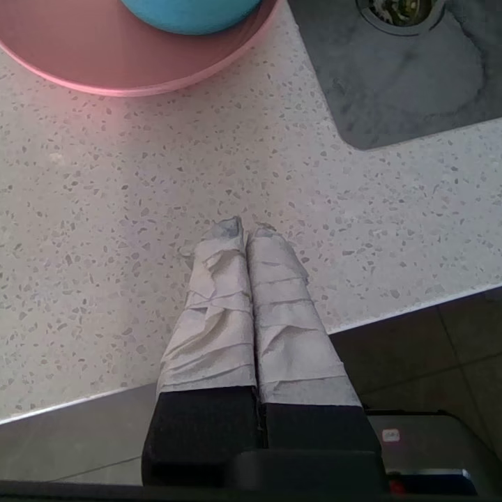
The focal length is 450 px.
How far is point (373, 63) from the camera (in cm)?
29.3
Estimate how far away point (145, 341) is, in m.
0.25
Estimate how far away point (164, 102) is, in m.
0.29
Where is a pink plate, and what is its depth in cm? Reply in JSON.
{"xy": [79, 40], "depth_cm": 29.7}
